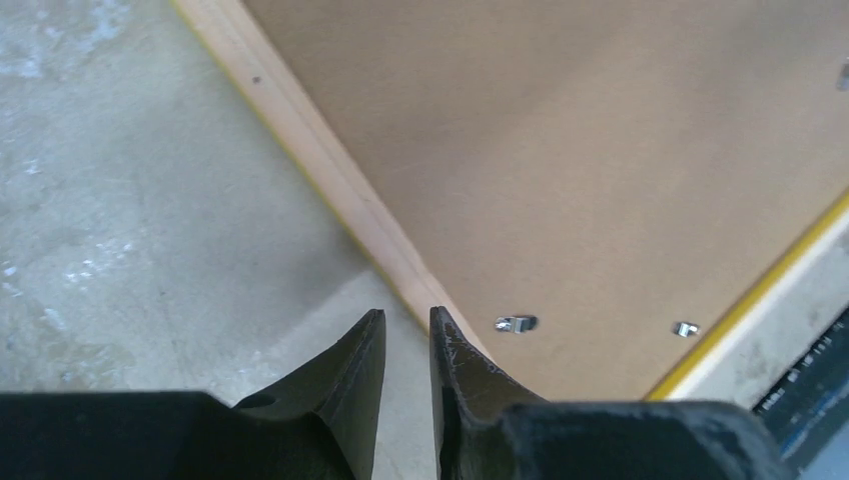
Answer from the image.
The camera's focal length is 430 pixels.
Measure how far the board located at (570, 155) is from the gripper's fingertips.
around 10.8 cm

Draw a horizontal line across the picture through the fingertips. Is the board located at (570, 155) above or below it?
above

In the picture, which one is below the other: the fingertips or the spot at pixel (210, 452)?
the spot at pixel (210, 452)

